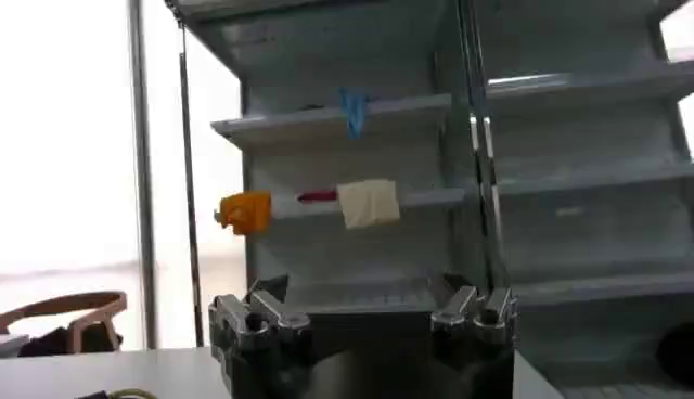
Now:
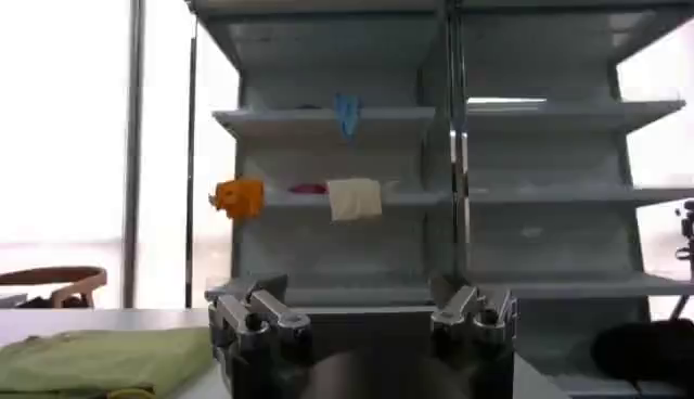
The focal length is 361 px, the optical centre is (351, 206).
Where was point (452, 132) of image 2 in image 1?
[473, 119]
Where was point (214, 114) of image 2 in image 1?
[213, 125]
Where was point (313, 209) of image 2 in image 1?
[326, 218]
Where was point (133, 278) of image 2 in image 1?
[153, 300]
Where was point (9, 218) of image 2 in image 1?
[31, 248]
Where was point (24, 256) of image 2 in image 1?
[48, 285]
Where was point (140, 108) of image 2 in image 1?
[146, 126]
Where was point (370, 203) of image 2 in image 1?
[386, 206]
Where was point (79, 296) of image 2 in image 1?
[100, 324]
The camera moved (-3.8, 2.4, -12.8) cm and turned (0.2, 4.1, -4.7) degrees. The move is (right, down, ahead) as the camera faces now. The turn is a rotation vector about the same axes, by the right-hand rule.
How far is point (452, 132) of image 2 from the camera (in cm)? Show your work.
Same point in image 1: (473, 119)
Lens distortion: small
Without the rotation = (473, 119) rotated by (-0.2, -4.1, 4.7) degrees = (451, 131)
Parallax in x = 451 − 452 = -1 px, too small to triangulate
Depth by eye ≈ 124.0 cm
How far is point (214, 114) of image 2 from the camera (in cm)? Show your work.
Same point in image 1: (213, 125)
Lens distortion: small
Without the rotation = (213, 125) rotated by (-0.2, -4.1, 4.7) degrees = (190, 111)
Parallax in x = 190 − 214 = -24 px
Pixels from centre = 190 − 351 = -161 px
Depth = (focal length × move right − pixels from centre × move ahead) ÷ parallax = (361 × (-3.8) − (-161) × (-12.8)) ÷ (-24) = (-1371.8 − 2060.8) ÷ (-24) = -3432.6 ÷ (-24) = 143.0 cm
